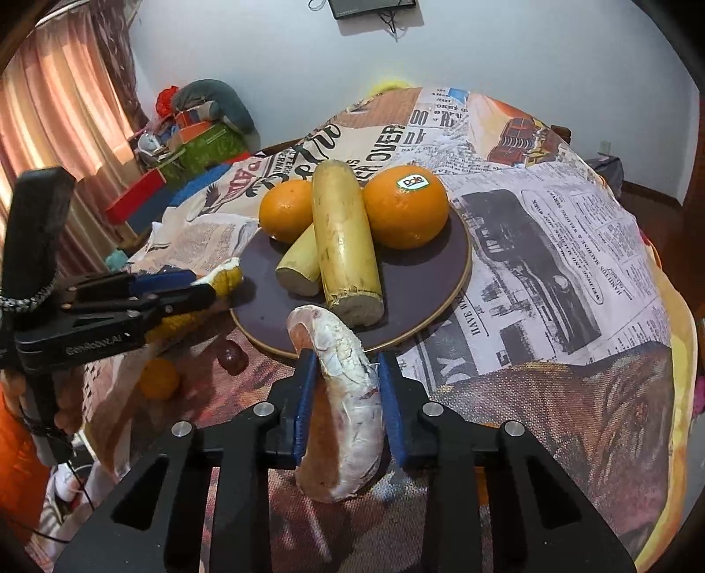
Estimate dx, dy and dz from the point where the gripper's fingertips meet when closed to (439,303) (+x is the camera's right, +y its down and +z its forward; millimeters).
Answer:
(53, -30, 21)

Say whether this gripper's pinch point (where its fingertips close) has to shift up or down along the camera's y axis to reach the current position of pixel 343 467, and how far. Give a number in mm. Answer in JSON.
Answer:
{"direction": "down", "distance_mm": 32}

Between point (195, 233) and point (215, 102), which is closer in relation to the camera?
point (195, 233)

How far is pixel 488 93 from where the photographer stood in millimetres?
947

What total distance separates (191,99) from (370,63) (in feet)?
3.50

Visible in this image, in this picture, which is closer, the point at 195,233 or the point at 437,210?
the point at 437,210

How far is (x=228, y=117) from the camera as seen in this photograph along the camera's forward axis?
4.205 ft

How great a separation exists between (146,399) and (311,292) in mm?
162

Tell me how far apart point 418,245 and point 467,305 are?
5.8 cm

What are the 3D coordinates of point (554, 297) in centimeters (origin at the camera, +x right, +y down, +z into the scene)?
(14.2, 0.4, 14.4)

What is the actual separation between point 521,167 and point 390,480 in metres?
0.35

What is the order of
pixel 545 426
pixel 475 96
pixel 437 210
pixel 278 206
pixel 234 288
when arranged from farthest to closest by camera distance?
pixel 475 96 > pixel 278 206 > pixel 234 288 > pixel 437 210 > pixel 545 426

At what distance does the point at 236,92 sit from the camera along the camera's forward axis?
4.084 ft

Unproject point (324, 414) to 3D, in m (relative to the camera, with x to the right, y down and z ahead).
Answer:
(-0.009, 0.052, 0.108)

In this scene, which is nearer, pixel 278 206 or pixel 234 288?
pixel 234 288

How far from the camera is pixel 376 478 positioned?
107mm

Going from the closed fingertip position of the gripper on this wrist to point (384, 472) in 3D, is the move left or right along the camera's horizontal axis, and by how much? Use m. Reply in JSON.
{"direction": "right", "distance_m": 0.018}

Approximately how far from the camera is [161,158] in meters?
1.24

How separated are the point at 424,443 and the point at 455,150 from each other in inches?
14.47

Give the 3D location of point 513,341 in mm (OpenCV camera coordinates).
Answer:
(96, 28, 132)

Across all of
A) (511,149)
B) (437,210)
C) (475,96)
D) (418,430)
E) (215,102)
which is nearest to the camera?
(418,430)

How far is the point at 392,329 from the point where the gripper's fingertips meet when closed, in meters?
0.04

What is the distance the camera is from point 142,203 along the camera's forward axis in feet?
2.75

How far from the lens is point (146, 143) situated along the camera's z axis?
1.26 metres

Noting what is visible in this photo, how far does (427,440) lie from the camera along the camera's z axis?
0.07 metres

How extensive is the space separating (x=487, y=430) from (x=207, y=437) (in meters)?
0.08

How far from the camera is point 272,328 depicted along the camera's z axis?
0.589ft
